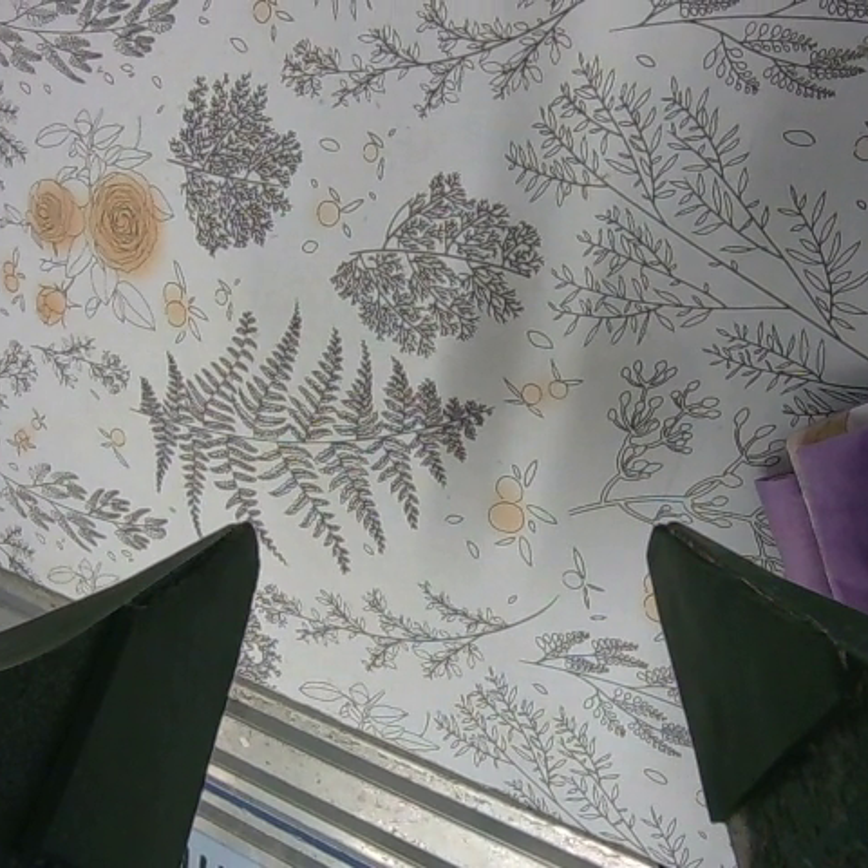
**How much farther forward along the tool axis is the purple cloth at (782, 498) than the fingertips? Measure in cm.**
I'd say 3.3 centimeters.

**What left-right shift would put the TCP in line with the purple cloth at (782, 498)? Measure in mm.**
Around 91 millimeters right.

